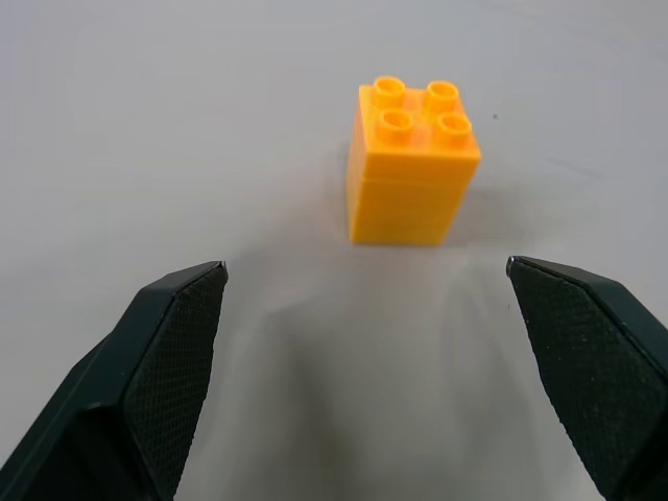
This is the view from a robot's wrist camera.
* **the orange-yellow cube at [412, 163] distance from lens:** 11.3 centimetres
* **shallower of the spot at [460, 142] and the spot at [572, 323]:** the spot at [572, 323]
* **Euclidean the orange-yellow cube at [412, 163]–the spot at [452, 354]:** 5.6 centimetres
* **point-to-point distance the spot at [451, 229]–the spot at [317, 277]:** 5.4 centimetres
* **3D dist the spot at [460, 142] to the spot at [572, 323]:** 5.8 centimetres
